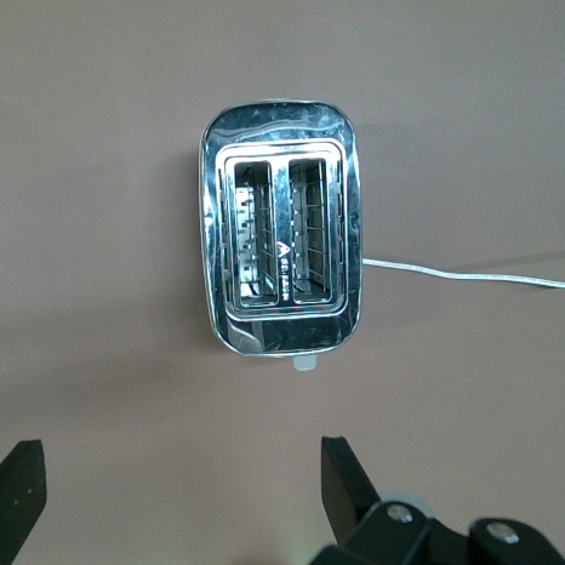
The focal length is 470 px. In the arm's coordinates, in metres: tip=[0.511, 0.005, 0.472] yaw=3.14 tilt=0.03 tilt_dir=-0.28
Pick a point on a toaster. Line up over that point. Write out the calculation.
Toaster: pixel (279, 173)
Spot straight below the gripper: (207, 302)
Gap right in the image: about 0.070 m
Gap up in the image: about 0.124 m
Image right, in the arm's axes = (cos(yaw), sin(yaw)) = (cos(3.14), sin(3.14)) = (-1.000, 0.002)
Image up, in the arm's axes = (-sin(yaw), cos(yaw)) = (-0.002, -1.000)
Move = gap right * image right + gap up * image up = 0.070 * (-1.000, 0.002) + 0.124 * (-0.002, -1.000) = (-0.070, -0.124) m
New position = tip + move = (0.511, 0.005) + (-0.070, -0.124) = (0.441, -0.119) m
Distance to move = sqrt((-0.070)^2 + (-0.124)^2) = 0.142 m
Already lined up (within 0.02 m)? 0.142 >= 0.02, so no
